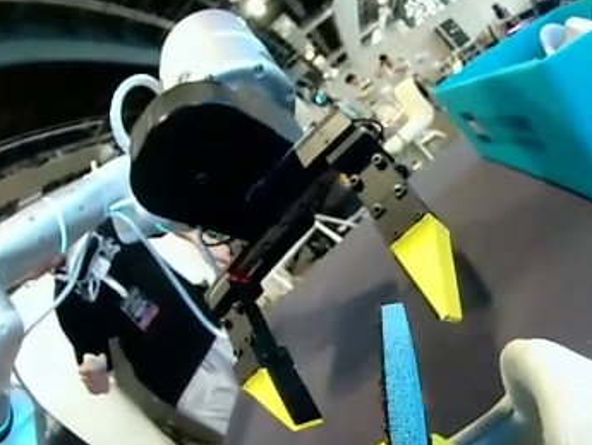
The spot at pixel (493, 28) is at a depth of two hundred twelve inches.
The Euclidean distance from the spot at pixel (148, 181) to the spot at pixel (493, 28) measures two hundred eighty-five inches.
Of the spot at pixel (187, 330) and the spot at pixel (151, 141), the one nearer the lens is the spot at pixel (151, 141).
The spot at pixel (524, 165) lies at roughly fifteen inches from the camera.
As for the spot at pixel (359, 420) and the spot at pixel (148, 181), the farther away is the spot at pixel (359, 420).
